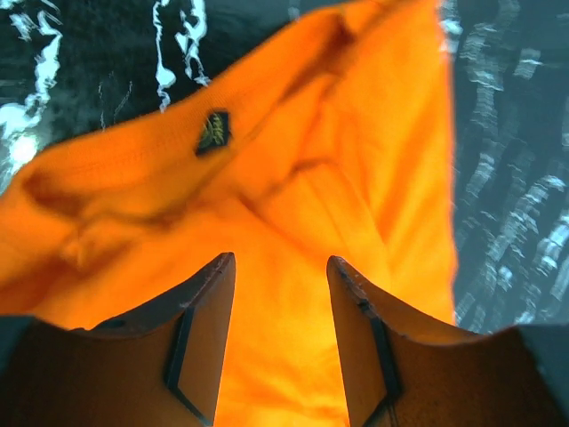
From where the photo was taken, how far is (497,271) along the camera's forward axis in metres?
0.280

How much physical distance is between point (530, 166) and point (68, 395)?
0.295m

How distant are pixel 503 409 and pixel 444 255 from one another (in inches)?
8.46

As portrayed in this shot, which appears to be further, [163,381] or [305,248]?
[305,248]

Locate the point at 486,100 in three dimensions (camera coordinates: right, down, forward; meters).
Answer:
(0.122, -0.071, 0.208)

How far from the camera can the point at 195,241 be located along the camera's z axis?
0.162 m

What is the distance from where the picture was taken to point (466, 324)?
11.42 inches

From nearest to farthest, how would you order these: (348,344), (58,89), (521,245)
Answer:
1. (348,344)
2. (58,89)
3. (521,245)

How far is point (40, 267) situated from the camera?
0.468 ft

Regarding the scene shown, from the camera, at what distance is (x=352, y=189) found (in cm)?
18.7

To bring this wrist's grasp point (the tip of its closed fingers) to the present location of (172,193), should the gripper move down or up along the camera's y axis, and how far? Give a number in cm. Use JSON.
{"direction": "up", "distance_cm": 3.0}

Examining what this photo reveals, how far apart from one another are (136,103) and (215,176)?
4.4cm

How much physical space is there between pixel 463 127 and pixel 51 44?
0.690 feet

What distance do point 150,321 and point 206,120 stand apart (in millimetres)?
100

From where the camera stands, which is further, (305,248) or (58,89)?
(305,248)

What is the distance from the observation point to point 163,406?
6.9 centimetres

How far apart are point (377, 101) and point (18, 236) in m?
0.169

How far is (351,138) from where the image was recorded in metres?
0.179

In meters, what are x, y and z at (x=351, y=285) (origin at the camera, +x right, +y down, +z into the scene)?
(0.020, 0.021, 0.105)

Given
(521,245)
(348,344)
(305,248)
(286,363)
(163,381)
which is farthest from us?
(521,245)

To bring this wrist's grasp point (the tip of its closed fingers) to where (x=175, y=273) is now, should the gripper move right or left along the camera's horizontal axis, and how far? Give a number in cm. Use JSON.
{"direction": "left", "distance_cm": 4.9}

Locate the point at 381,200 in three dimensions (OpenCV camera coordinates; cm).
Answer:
(5.5, -0.9, 19.8)

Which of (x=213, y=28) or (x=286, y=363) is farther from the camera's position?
(x=286, y=363)

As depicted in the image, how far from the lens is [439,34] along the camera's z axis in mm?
174

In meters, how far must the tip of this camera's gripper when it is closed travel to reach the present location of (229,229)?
0.035

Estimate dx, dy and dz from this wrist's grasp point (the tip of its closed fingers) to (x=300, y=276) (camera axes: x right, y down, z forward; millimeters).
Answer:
(10, 14, 45)

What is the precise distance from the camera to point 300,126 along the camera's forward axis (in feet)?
0.551
